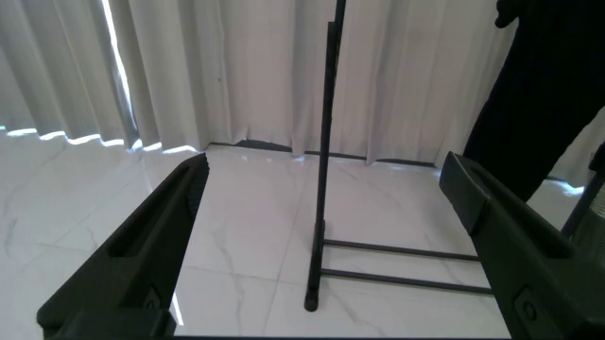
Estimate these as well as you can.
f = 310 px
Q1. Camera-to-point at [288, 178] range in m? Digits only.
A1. 1.55

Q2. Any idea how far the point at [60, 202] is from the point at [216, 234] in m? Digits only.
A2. 0.71

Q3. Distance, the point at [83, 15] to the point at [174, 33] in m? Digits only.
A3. 0.43

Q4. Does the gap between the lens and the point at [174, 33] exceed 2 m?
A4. No

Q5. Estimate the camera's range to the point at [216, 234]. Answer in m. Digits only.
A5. 1.16

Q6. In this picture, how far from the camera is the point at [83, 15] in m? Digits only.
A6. 1.44

